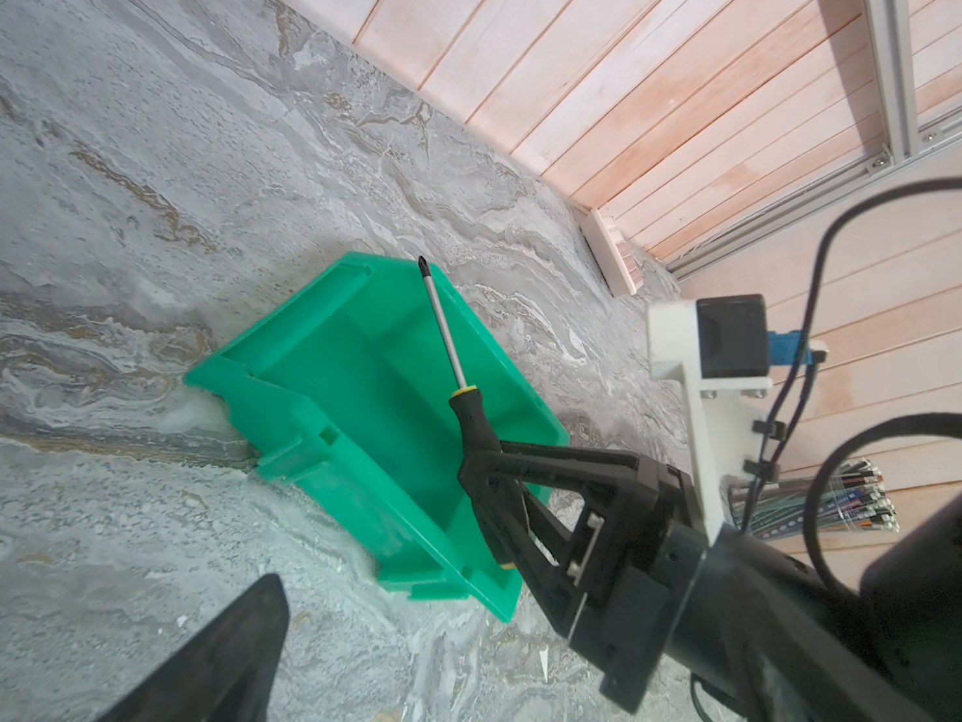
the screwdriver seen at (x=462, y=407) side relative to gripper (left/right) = left
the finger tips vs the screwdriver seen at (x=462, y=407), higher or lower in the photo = lower
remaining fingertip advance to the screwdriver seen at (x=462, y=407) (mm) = 113
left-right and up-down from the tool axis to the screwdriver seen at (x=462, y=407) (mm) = 22 left, 38 down
